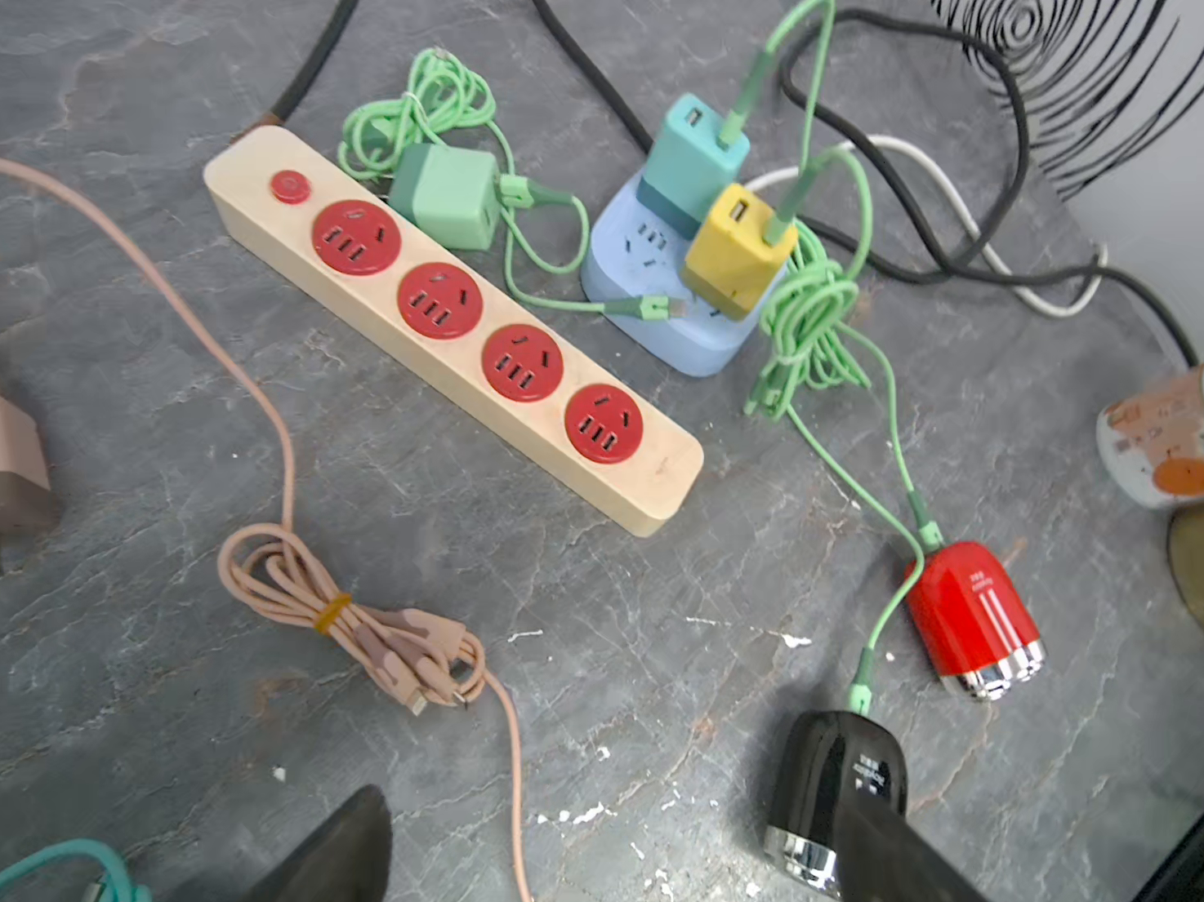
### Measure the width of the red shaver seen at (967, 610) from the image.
0.052 metres.

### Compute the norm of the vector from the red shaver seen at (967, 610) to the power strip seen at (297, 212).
0.359 metres.

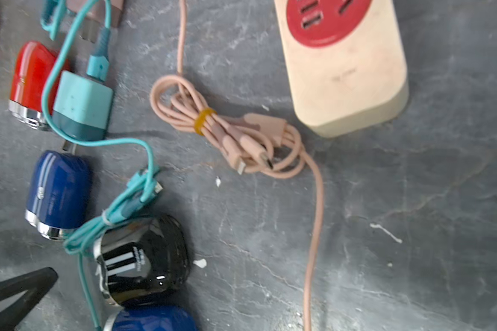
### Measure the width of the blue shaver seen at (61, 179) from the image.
0.049 metres.

